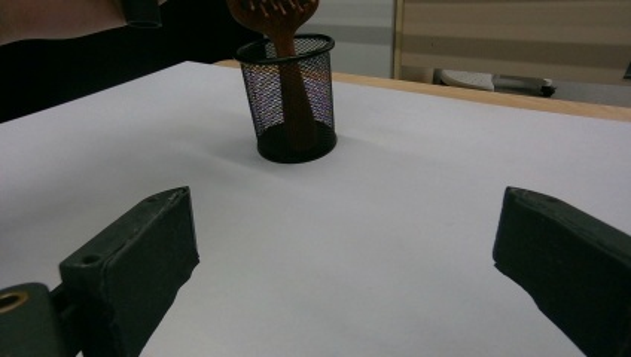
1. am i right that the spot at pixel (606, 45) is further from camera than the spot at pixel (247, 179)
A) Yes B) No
A
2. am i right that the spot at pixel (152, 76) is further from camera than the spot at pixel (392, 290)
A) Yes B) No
A
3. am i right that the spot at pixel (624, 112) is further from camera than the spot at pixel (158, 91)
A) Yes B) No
B
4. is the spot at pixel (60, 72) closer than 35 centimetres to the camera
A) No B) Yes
A
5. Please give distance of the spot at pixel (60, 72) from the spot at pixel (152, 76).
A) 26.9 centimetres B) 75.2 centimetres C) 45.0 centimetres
C
